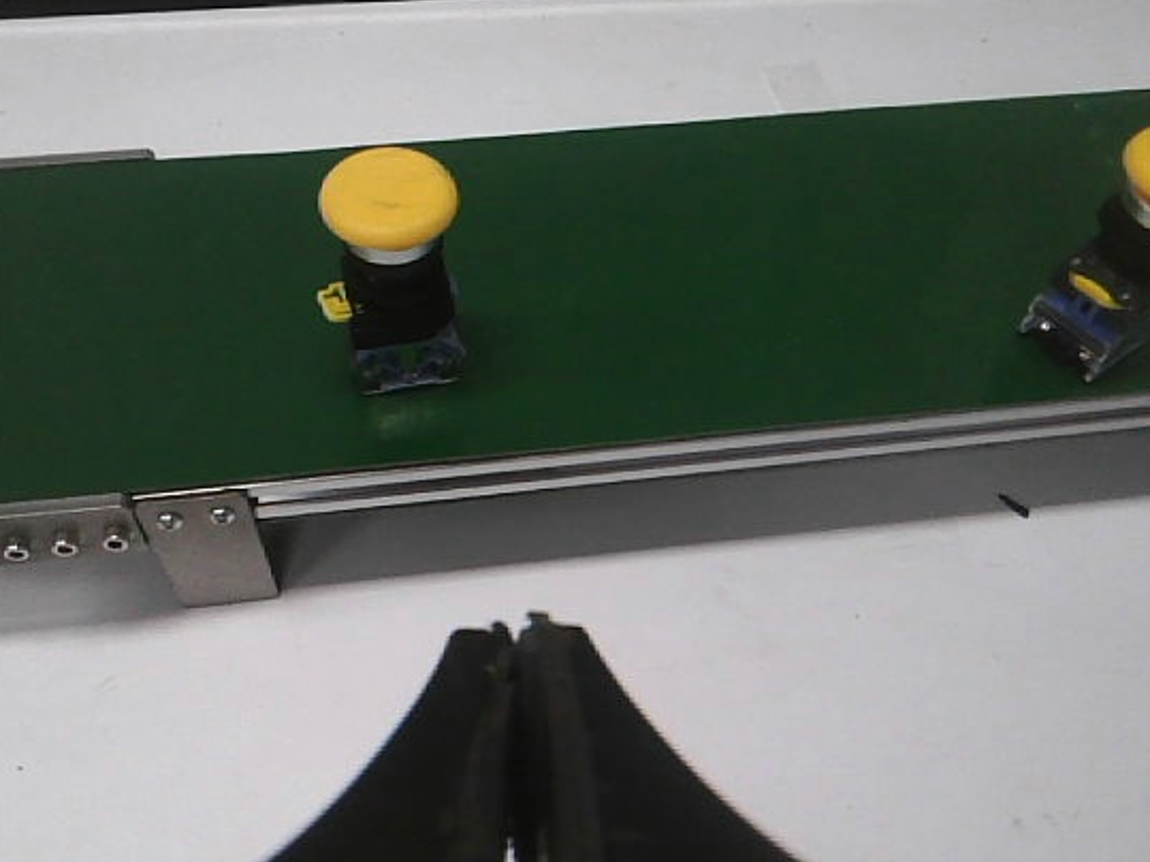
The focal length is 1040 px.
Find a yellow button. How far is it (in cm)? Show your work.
Location: (389, 199)
Edge pixels: (318, 199), (457, 199)
Span in the image = 457 - 318 = 139 px
True span ≈ 3.8 cm
Distance from the camera = focal length · true span / span in the image = 1040 · 3.8 / 139 = 28.4 cm
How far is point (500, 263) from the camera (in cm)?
37.0
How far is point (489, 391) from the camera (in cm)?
33.7
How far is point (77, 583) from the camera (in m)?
0.372
